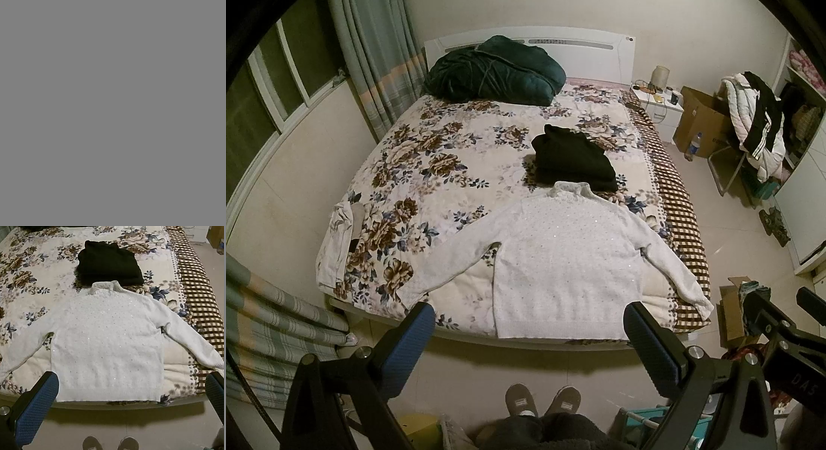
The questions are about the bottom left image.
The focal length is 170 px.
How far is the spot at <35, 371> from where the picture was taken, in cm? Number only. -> 80
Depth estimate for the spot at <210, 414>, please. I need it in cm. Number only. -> 103
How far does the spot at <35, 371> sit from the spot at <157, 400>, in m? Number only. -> 0.59
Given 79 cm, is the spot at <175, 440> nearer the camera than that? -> No.
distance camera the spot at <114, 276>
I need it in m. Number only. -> 0.86
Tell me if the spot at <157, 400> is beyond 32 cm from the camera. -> Yes.
